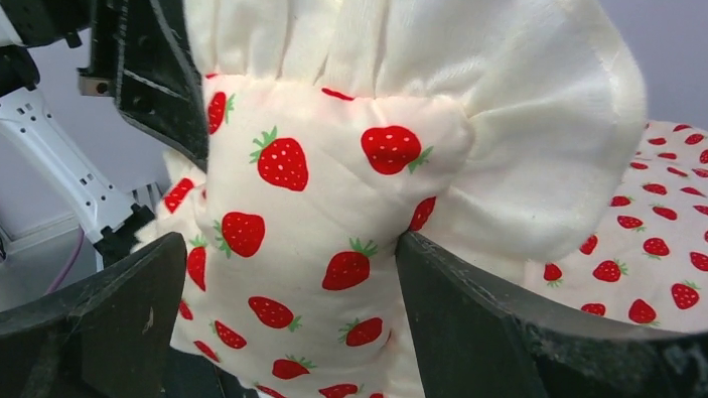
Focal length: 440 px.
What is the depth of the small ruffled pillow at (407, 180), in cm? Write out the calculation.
Physical size: about 12.4 cm
Edges: (210, 148), (600, 213)
Size in pixels = sqrt((600 - 210)^2 + (213 - 148)^2) = 395 px
Depth = focal length * physical size / size in pixels = 440 * 12.4 / 395 = 13.8 cm
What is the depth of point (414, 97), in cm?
13.1
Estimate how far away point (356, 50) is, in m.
0.13
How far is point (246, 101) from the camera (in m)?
0.15
